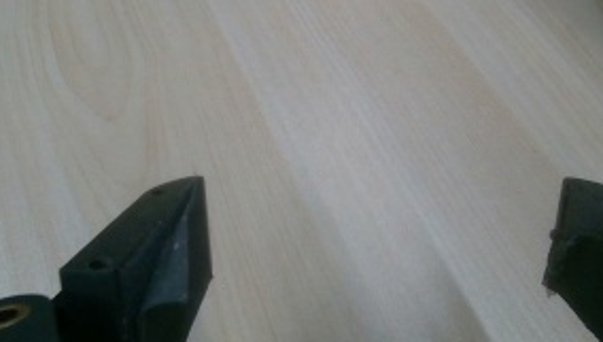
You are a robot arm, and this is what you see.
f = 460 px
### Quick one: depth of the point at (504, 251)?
13.4 centimeters

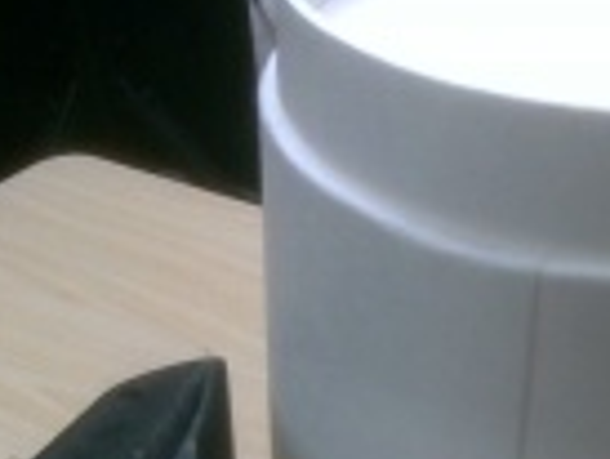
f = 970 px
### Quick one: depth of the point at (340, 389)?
7.4 centimeters

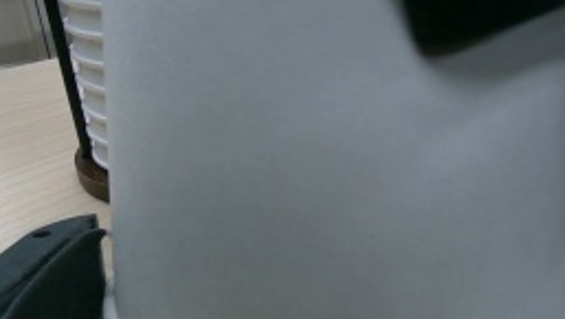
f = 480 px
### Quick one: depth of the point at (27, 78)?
46.5 centimeters

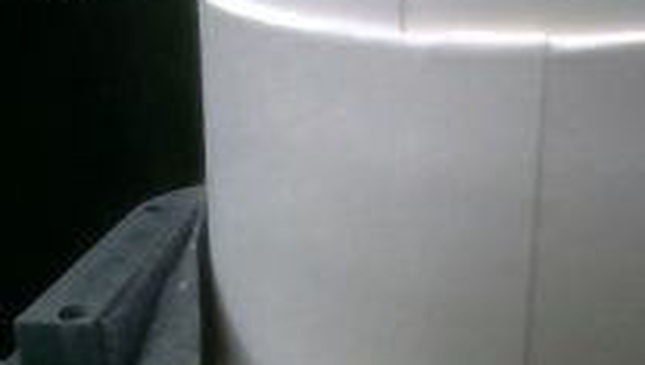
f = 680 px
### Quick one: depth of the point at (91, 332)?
6.6 centimeters

